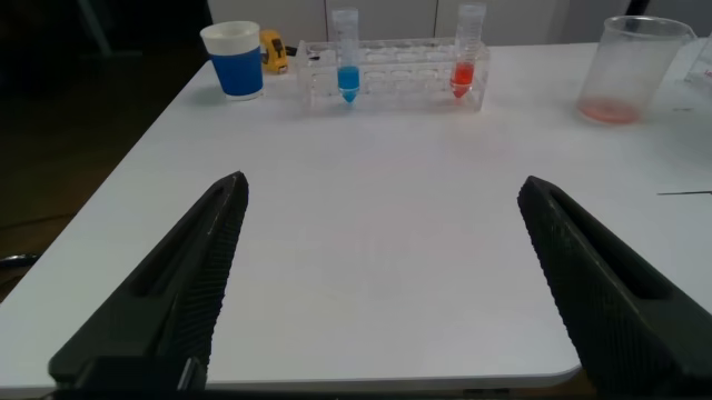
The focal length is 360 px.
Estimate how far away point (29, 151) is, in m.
1.887
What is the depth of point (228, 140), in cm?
43.2
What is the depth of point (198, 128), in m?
0.459
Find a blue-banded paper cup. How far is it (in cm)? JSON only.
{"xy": [230, 38], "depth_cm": 45.5}
